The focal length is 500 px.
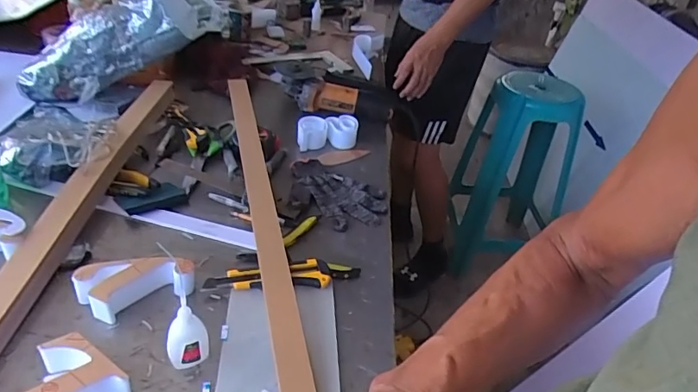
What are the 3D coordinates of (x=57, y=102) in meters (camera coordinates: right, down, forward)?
(-0.568, -0.183, 0.971)

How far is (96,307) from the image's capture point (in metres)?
0.599

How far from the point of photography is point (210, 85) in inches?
44.59

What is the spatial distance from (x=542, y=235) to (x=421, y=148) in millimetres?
1065

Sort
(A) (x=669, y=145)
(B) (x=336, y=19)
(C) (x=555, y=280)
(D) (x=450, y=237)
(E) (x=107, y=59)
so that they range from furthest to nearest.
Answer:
(D) (x=450, y=237) → (B) (x=336, y=19) → (E) (x=107, y=59) → (C) (x=555, y=280) → (A) (x=669, y=145)

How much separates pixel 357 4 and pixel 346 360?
4.692ft

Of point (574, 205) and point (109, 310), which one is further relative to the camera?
point (574, 205)

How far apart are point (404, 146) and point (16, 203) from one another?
3.093 feet

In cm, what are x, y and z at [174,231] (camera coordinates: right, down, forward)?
(-26.2, 5.4, 75.1)

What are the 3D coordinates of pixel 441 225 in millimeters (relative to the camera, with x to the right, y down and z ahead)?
(322, 104, 1742)

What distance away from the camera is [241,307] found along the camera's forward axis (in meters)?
0.643

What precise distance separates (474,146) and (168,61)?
53.45 inches

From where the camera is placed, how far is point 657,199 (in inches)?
11.82

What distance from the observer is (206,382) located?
556mm

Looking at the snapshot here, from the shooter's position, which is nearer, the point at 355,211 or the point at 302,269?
the point at 302,269

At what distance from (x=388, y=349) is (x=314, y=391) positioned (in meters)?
0.118

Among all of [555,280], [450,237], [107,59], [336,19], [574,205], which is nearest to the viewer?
[555,280]

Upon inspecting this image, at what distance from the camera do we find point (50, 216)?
68.8 centimetres

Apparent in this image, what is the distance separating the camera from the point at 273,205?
776 mm

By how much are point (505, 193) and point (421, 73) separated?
101.0 cm

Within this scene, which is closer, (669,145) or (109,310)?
(669,145)

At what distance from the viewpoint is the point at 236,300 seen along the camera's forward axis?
25.66 inches

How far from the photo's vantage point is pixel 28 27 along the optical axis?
115.4 cm
